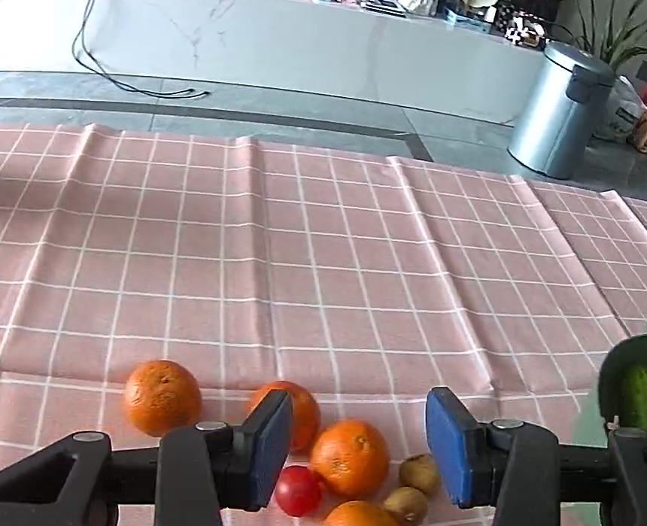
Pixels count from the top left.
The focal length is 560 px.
Depth reading at point (141, 83)? Give it in centimeters. Roughly is fine. Format: JSON
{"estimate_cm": 160}
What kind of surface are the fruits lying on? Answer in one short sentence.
They are lying on a pink cloth with a white grid pattern.
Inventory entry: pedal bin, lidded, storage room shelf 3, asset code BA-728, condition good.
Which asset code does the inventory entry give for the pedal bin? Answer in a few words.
Asset code BA-728
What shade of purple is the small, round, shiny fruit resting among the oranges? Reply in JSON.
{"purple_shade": null, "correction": "The small, round, shiny fruit among the oranges is red, not purple."}
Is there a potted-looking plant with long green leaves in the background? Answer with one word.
Yes
Quick one: point (511, 491) nearer the lens than the metal bin seen at (562, 108)? Format: JSON
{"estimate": true}
Roughly how far is the metal bin seen at (562, 108) from point (186, 198) in the actual scene? Give it in centimeters. Roughly is fine. Format: JSON
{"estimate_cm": 141}
Please report the distance between the lens and point (393, 13). Give it in centimeters. Roughly is fine. Format: JSON
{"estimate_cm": 166}
